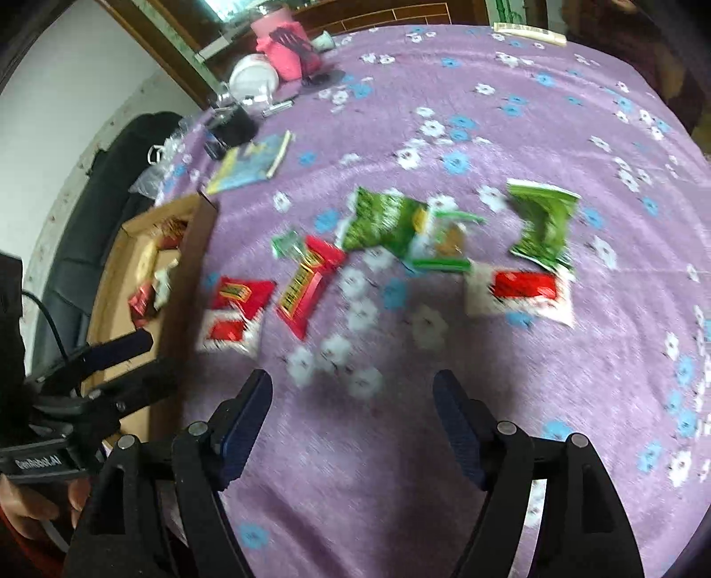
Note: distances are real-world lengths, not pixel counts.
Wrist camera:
> how far away is pixel 419,444 from pixel 373,162
219 mm
> Does pixel 268,301 or pixel 467,362 sit farther from the camera?
pixel 268,301
> Camera-to-pixel 157,246 range?
296 mm
> What is the depth value of pixel 373,162?
218 mm
> Am I right that pixel 275,468 is closer to the camera than pixel 484,399, or not?
no
> distance from camera to pixel 419,444?
141 mm
> Tell me how far it is between pixel 484,399 and pixel 275,468.
145 mm
